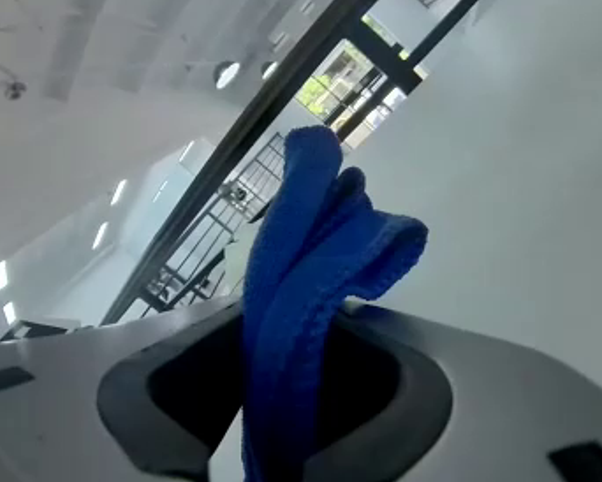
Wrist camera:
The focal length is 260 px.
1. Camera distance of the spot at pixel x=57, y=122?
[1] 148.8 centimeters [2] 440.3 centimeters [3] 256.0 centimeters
3
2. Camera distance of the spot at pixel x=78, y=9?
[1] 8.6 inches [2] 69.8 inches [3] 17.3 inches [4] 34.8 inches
2
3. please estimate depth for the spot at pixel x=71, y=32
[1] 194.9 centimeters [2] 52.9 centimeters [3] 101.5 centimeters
1
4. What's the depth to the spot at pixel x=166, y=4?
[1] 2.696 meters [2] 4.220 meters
1
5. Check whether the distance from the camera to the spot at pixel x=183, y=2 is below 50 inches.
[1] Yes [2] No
2
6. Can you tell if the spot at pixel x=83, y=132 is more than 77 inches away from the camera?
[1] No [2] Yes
2
